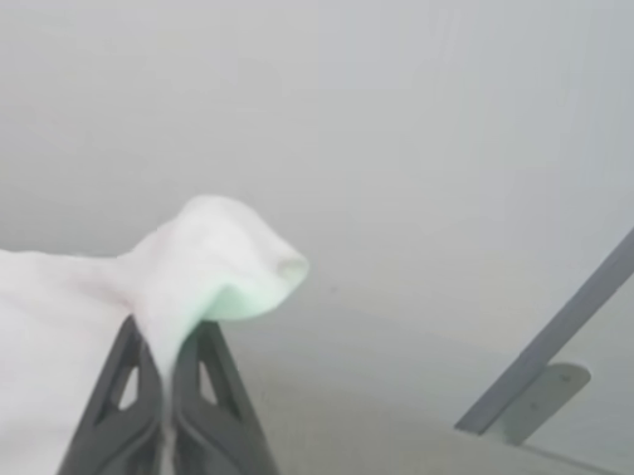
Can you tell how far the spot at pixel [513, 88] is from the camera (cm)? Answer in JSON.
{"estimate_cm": 42.0}
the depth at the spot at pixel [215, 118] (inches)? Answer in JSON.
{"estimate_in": 17.4}
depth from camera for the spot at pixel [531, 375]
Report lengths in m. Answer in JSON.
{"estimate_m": 0.683}
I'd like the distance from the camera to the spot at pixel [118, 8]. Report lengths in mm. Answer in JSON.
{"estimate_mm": 386}
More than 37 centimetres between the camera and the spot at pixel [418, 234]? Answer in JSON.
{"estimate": true}
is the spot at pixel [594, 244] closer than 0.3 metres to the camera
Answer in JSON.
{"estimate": false}
